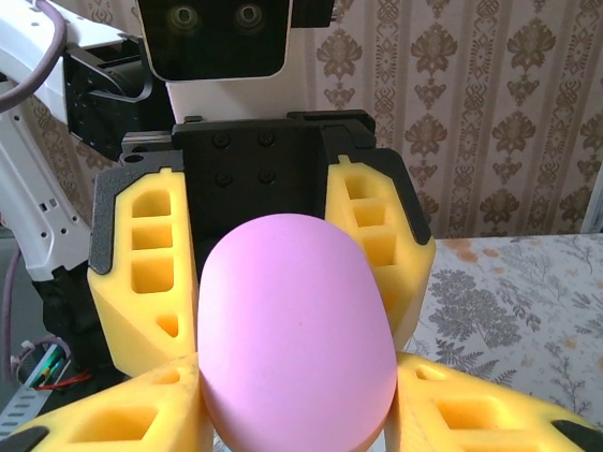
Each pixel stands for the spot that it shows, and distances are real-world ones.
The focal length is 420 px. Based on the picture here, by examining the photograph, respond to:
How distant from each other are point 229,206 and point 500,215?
2.356 ft

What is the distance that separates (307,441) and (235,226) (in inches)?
4.12

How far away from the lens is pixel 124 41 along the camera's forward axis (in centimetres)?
26.5

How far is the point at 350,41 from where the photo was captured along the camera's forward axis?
623 millimetres

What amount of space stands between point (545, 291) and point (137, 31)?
701 mm

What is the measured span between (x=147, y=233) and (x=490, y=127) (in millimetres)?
689

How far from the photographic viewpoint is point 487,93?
658 mm

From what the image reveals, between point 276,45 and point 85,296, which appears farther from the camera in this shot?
point 85,296

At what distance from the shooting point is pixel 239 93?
0.510 ft

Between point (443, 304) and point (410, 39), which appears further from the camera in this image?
point (410, 39)

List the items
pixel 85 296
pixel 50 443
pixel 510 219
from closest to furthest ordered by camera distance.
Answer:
pixel 50 443, pixel 85 296, pixel 510 219

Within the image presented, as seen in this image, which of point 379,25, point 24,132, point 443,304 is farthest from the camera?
point 379,25

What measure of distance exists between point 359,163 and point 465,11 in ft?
1.922

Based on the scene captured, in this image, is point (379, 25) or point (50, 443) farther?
point (379, 25)

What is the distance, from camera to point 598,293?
57.0 cm

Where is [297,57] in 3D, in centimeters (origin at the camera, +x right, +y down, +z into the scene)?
(-0.1, -6.1, 15.1)

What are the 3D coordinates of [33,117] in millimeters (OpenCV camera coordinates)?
(-453, -183, 689)

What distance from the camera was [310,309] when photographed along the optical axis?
86mm

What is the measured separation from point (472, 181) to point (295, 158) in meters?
0.653

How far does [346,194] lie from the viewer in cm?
13.0

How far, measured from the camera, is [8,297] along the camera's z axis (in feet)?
1.348

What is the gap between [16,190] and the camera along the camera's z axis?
1.254 ft

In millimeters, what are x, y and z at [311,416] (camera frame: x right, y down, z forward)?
(2, 33, 74)
